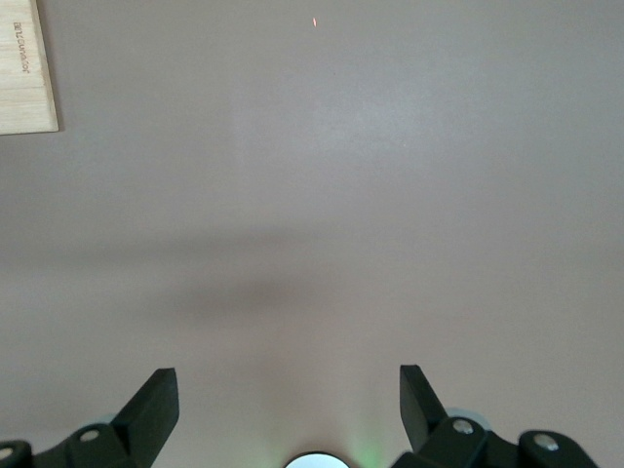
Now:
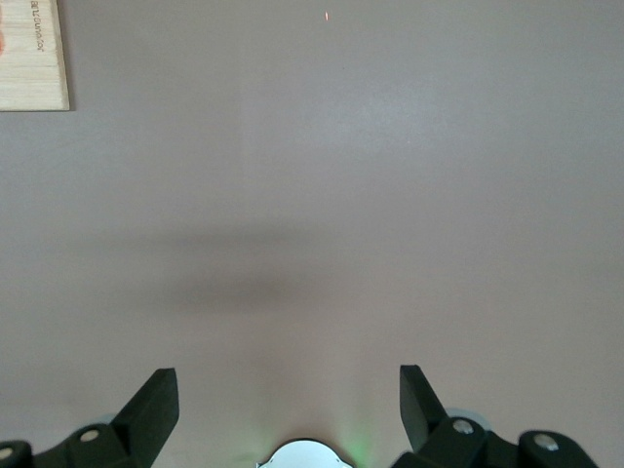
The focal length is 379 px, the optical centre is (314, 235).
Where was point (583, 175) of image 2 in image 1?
[584, 169]
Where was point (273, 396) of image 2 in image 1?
[280, 410]
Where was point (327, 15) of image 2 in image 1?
[315, 21]
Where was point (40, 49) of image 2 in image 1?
[25, 70]
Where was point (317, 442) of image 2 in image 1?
[327, 455]
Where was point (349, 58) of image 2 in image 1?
[340, 63]
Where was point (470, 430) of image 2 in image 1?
on the gripper
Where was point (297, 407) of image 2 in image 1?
[306, 419]
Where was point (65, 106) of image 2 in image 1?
[54, 127]
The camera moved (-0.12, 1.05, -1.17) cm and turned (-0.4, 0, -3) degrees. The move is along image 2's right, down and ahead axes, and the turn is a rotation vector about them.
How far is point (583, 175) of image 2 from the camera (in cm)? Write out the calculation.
Match in image 1: (584, 169)
Lens distortion: small
With the camera's turn undone = (584, 169) rotated by (0.4, 0, 3) degrees = (587, 181)
Shift in y = 181 - 175 = 6 px, too small to triangulate
Estimated depth ≈ 61.5 cm
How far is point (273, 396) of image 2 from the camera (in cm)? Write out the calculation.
Match in image 1: (280, 410)
Lens distortion: small
With the camera's turn undone = (280, 410) rotated by (0.4, 0, 3) degrees = (271, 405)
Shift in y = 405 - 396 = 9 px, too small to triangulate
Estimated depth ≈ 69.5 cm
